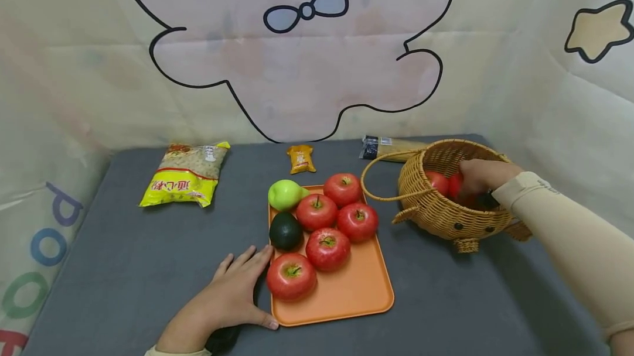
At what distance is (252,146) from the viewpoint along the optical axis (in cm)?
72.9

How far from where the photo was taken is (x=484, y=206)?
0.503 m

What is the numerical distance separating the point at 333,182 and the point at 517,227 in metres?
0.369

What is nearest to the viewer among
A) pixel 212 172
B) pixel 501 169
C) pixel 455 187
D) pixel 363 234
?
pixel 501 169

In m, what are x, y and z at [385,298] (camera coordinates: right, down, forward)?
(0.123, 0.239, 0.484)

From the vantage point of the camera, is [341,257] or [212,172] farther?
[212,172]

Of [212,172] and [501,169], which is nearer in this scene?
[501,169]

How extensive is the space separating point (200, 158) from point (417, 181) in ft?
1.569

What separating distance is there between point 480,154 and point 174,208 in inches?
26.93

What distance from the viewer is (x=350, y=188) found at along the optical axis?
56.8 centimetres

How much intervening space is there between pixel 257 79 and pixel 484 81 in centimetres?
55.7

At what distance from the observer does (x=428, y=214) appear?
0.510 metres

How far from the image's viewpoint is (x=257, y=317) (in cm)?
44.1

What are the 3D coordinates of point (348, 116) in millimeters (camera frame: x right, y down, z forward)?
(84, -179, 711)

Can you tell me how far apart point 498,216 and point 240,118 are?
0.603 metres

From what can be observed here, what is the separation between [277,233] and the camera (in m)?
0.514

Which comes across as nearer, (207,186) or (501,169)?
(501,169)

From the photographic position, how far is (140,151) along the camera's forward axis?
0.742 m

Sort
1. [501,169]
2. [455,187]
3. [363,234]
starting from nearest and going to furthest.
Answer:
1. [501,169]
2. [363,234]
3. [455,187]

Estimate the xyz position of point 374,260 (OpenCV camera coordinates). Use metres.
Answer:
(0.114, 0.178, 0.532)

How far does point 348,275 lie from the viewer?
20.19 inches

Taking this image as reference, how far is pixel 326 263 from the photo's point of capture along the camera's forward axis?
480mm

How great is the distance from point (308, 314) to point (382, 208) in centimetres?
29.1
